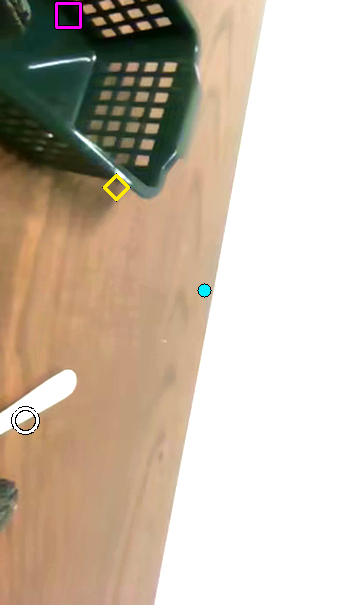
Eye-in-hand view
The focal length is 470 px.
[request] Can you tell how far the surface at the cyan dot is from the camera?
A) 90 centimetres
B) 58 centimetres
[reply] B
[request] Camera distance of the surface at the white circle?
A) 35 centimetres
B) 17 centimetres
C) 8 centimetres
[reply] A
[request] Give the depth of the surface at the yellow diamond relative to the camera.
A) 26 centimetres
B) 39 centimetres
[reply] B
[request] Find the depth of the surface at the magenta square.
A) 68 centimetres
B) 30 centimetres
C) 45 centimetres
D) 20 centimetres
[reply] B
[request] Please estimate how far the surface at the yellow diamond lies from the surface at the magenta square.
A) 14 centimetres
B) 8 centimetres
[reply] A
